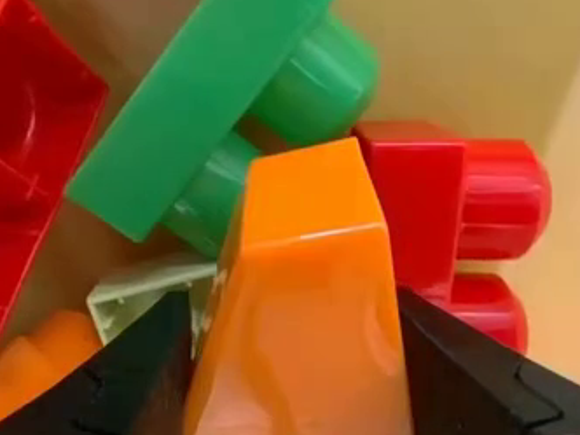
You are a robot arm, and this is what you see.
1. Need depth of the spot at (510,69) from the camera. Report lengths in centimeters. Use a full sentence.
The depth of the spot at (510,69) is 14.3 centimeters.
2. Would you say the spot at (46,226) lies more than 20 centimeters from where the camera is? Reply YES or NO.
NO.
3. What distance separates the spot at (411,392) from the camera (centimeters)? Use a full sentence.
The spot at (411,392) appears at a camera distance of 8.8 centimeters.
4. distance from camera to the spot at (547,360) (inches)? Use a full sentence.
The z-distance from the camera to the spot at (547,360) is 6.4 inches.
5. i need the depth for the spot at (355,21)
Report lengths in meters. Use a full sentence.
Measured from the camera, the spot at (355,21) is 0.139 meters away.
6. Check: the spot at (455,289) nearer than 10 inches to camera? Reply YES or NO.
YES.
